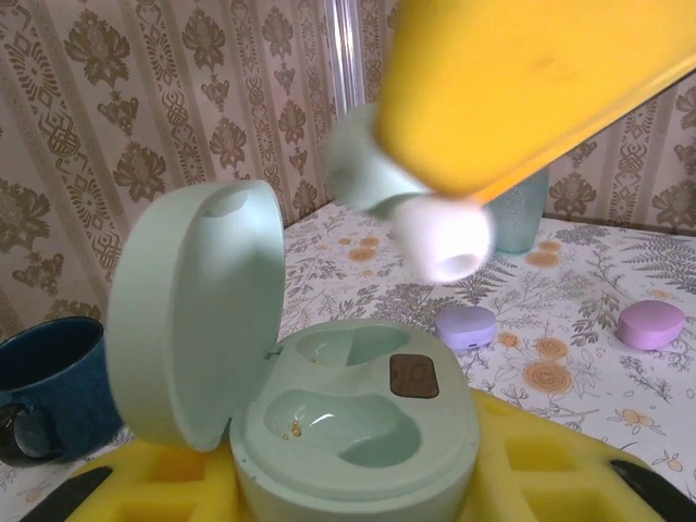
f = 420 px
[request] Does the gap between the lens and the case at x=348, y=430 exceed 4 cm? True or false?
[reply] true
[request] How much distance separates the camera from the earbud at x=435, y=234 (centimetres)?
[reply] approximately 5.2 cm
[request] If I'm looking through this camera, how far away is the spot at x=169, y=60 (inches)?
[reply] approximately 20.2 in
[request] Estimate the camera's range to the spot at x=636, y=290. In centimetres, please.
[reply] approximately 46.2 cm
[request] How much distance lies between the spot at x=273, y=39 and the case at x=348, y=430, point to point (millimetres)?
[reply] approximately 693 mm
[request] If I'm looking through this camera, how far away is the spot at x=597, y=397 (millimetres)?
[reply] approximately 341 mm
